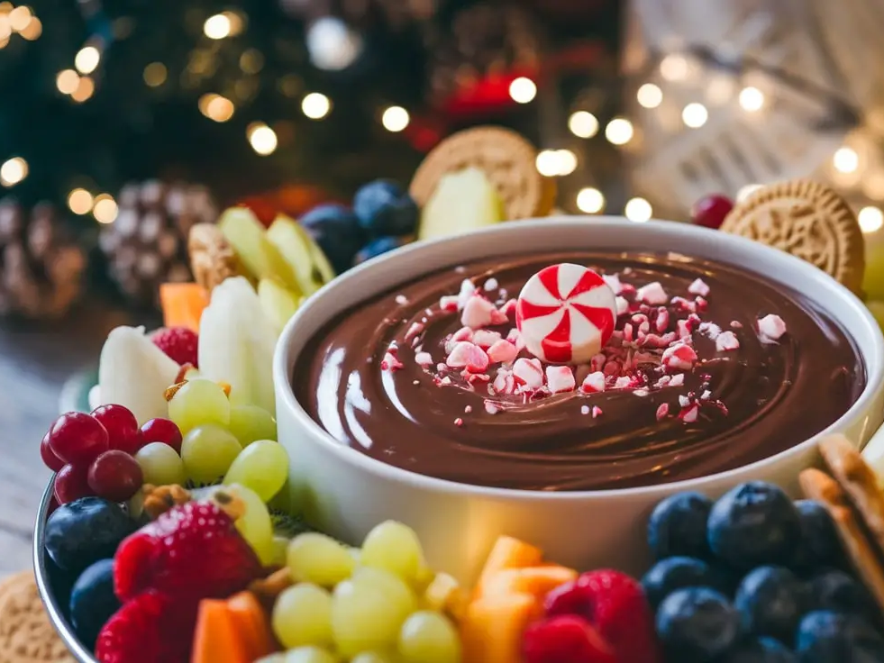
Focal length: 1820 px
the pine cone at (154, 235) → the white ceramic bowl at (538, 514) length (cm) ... 37.5
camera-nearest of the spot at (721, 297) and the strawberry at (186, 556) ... strawberry at (186, 556)
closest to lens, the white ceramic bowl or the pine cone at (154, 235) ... white ceramic bowl
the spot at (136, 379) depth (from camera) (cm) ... 54.7
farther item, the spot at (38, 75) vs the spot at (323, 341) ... spot at (38, 75)
